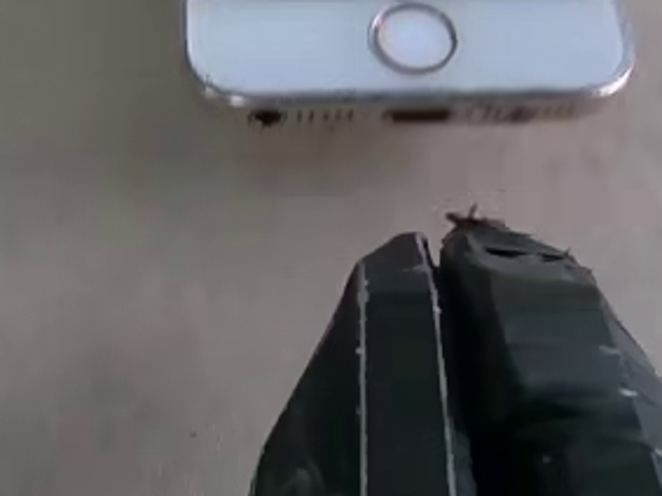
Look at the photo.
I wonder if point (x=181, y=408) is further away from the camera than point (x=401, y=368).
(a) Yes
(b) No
(a) Yes
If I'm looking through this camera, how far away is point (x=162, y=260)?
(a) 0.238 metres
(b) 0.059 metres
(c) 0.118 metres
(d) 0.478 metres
(c) 0.118 metres
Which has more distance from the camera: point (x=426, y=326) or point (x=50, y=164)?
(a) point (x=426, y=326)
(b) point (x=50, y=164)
(b) point (x=50, y=164)
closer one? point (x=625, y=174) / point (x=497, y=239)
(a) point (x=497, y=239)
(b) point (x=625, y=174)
(a) point (x=497, y=239)
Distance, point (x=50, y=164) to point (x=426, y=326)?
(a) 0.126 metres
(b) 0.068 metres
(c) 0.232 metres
(b) 0.068 metres
